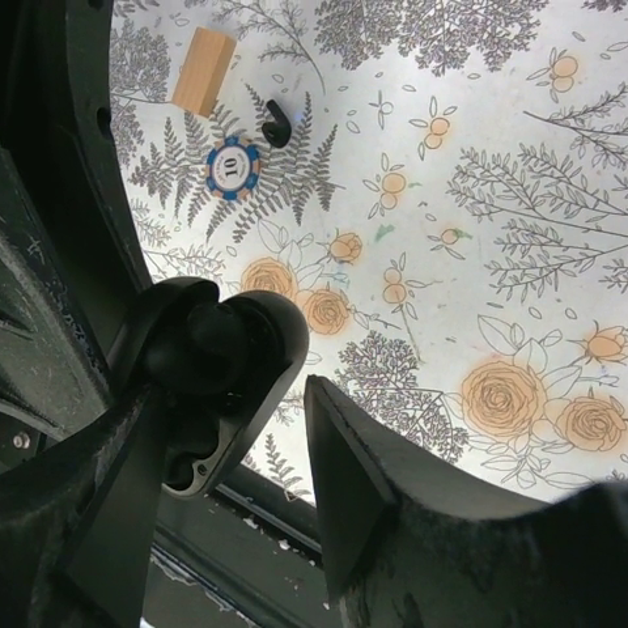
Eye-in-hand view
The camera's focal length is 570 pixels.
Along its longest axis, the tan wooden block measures five centimetres.
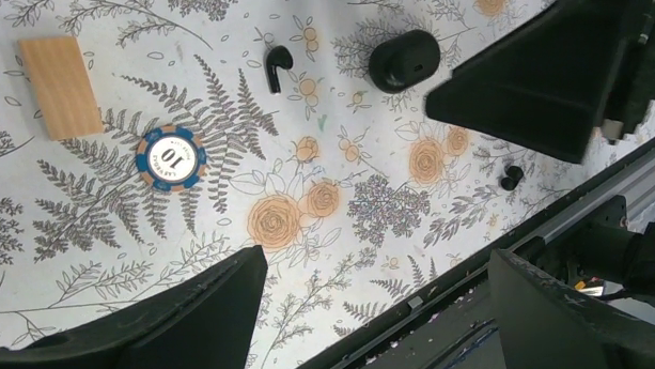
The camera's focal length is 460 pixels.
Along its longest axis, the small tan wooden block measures five centimetres.
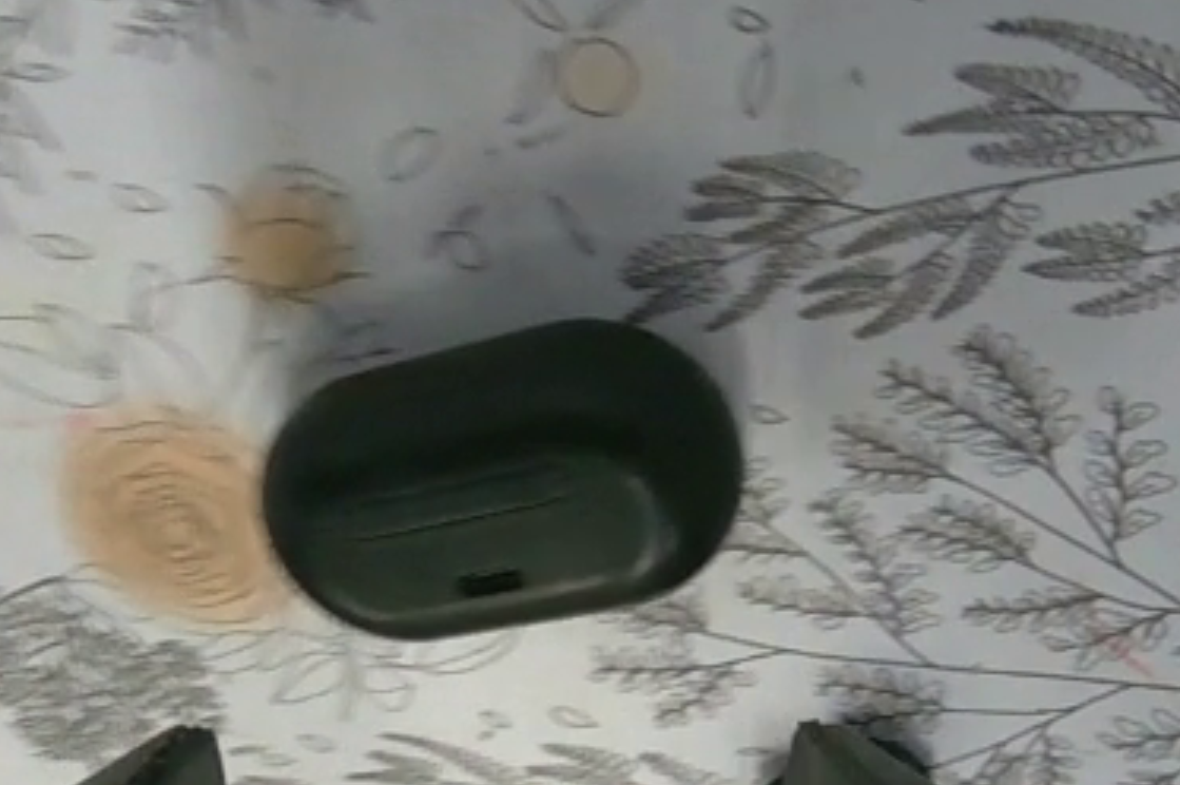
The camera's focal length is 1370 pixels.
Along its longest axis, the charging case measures six centimetres.
